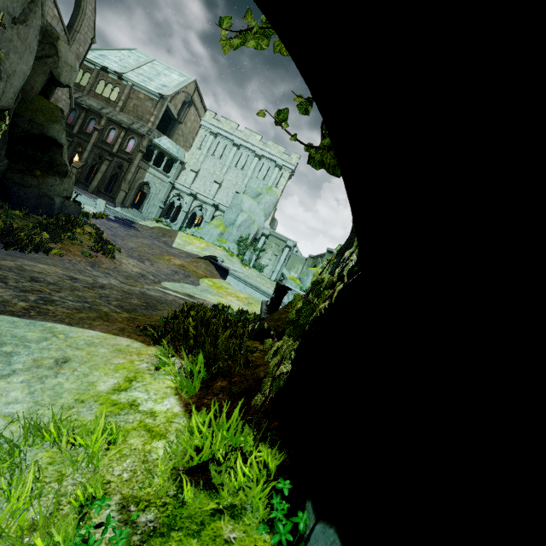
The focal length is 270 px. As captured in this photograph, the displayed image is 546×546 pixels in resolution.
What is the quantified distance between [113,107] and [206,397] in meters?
42.0

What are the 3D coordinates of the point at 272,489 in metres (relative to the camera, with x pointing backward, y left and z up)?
(-2.18, 0.00, -1.73)

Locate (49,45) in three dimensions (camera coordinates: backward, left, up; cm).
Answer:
(-975, 800, 812)

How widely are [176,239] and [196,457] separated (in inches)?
1094

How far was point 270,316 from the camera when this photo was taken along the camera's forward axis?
6.22 meters

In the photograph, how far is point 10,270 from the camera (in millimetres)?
5988

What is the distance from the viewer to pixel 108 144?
3259cm

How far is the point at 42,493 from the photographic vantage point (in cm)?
197

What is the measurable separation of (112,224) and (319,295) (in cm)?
2496

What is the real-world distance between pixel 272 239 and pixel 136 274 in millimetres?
26409

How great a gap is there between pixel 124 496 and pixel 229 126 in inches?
1610

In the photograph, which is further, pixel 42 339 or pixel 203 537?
pixel 42 339

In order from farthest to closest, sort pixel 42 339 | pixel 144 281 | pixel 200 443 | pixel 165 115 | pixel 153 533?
pixel 165 115 > pixel 144 281 > pixel 42 339 > pixel 200 443 > pixel 153 533

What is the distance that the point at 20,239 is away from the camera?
25.8 feet

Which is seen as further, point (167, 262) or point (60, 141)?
point (167, 262)

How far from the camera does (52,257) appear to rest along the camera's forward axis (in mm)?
8547

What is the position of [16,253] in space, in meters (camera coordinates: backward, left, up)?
(-7.34, 6.89, 0.52)

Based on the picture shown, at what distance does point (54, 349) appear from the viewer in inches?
139

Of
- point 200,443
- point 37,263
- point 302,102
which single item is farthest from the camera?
point 37,263

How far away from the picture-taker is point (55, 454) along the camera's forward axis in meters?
2.27

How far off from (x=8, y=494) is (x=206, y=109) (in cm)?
5236

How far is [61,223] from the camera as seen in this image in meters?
10.8

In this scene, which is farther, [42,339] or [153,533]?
[42,339]
